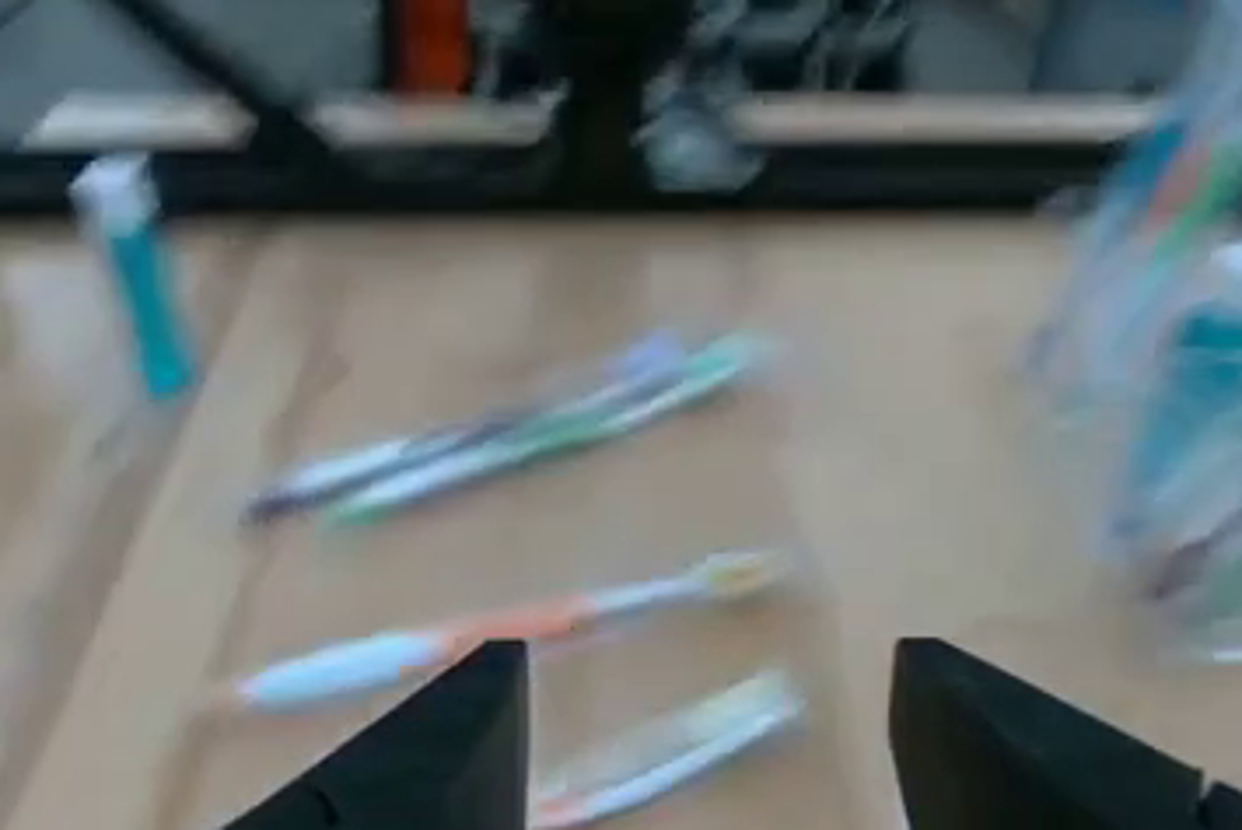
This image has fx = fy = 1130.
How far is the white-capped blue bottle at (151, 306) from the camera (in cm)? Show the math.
Physical size ≈ 9.6 cm
Edges: (103, 160), (180, 393)
Size in the image = sqrt((180 - 103)^2 + (393 - 160)^2) = 245 px
Depth = focal length * physical size / size in the image = 1130 * 9.6 / 245 = 44.3 cm
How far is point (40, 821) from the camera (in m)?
0.304
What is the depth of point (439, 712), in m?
0.086
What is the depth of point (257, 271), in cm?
56.1
